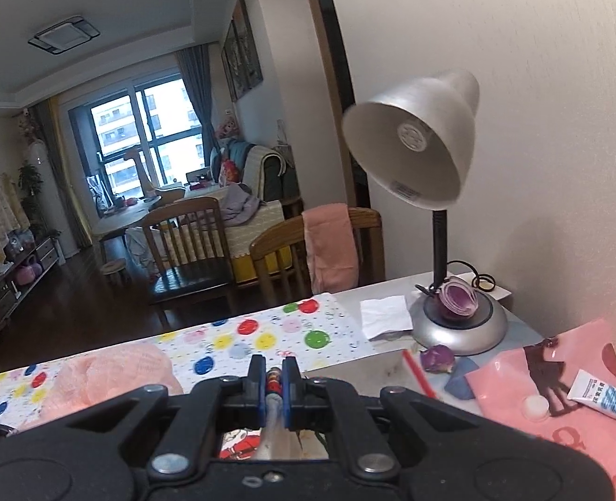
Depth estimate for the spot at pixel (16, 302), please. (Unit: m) 2.48 m
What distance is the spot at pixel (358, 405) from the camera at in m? 0.09 m
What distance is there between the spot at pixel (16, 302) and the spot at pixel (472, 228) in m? 3.67 m
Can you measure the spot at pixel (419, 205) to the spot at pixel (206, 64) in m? 4.55 m
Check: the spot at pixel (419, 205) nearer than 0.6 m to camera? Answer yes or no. yes
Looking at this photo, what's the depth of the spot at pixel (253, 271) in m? 1.99 m
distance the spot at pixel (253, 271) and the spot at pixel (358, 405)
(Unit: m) 1.93 m
